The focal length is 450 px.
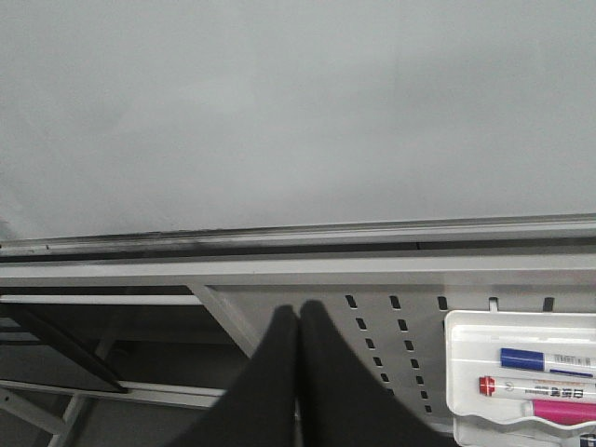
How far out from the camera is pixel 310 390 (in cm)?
8.2

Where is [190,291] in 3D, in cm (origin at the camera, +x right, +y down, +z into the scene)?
(-11.1, 7.8, 45.5)

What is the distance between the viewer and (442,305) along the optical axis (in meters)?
0.39

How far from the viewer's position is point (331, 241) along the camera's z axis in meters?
0.33

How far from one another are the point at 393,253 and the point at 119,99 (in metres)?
0.22

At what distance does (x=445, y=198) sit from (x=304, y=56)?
12.5cm

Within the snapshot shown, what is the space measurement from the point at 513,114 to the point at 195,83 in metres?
0.17

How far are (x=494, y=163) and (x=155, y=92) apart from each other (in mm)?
195

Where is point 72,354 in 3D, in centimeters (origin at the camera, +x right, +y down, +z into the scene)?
(-33.9, 20.7, 68.0)

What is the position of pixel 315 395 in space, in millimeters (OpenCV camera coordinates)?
(2, 30, 76)

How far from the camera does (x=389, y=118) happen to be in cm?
24.5

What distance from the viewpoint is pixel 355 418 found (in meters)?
0.07

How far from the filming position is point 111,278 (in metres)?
0.45

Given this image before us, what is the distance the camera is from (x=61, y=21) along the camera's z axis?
0.784ft

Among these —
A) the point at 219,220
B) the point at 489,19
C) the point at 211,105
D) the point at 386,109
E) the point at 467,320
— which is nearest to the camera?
the point at 489,19

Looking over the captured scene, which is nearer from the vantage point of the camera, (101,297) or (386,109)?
(386,109)

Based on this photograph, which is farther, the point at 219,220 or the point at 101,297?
the point at 101,297

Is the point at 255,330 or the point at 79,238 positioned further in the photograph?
the point at 255,330

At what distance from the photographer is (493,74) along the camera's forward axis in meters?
0.22

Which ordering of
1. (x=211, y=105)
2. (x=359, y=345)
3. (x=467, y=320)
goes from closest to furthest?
(x=211, y=105)
(x=467, y=320)
(x=359, y=345)

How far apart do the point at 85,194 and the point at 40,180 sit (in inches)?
1.34

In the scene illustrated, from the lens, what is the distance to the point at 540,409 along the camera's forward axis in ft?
1.10
